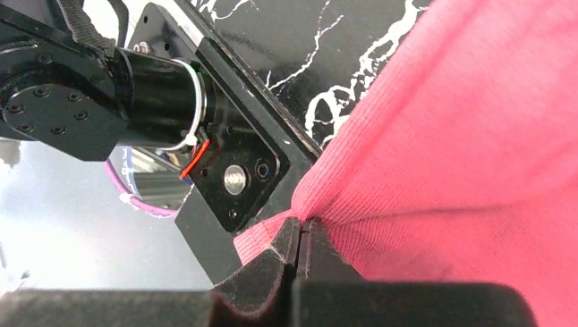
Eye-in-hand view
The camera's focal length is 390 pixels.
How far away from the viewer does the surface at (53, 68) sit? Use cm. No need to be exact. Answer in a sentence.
From the viewpoint of this photo, the surface at (53, 68) is 19 cm away.

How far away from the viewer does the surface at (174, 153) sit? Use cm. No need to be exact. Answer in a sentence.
From the viewpoint of this photo, the surface at (174, 153) is 30 cm away.

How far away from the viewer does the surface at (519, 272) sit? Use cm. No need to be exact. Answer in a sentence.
From the viewpoint of this photo, the surface at (519, 272) is 14 cm away.

